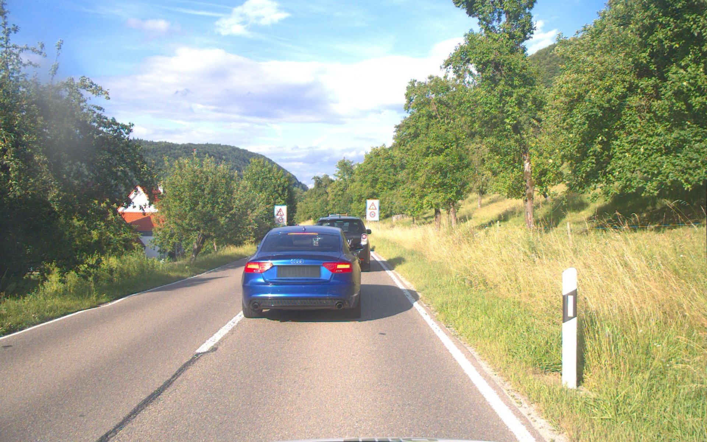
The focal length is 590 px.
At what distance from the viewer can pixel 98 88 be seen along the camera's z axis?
53.0 ft

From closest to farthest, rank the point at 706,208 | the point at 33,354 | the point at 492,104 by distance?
the point at 33,354, the point at 706,208, the point at 492,104

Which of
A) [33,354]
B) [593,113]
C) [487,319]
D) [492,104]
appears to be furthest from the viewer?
[492,104]

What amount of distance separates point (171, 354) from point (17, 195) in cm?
986

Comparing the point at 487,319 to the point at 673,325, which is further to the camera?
the point at 487,319

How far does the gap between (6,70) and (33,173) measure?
2649mm

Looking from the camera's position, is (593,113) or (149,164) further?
(149,164)

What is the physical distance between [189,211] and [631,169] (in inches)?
1068

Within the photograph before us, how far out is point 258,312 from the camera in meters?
8.94

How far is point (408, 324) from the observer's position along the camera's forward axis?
8737 millimetres

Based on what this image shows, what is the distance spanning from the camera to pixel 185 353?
6.81m

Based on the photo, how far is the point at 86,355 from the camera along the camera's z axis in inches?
263

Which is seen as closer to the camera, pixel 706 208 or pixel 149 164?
pixel 706 208

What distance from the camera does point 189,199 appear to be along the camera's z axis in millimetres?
35775

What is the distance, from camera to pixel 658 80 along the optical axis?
1428 cm

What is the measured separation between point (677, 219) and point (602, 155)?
303 cm

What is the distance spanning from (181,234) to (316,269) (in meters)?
30.4

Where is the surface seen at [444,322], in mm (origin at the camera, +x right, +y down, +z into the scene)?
(1293, 1523, 9013)

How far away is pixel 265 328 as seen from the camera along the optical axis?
8.41 m

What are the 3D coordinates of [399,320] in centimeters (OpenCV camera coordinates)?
(62, 150, 909)

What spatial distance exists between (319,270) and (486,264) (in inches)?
217

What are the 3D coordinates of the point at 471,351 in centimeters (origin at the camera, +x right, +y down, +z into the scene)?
(133, 150, 702)

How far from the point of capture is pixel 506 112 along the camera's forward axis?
18.8m
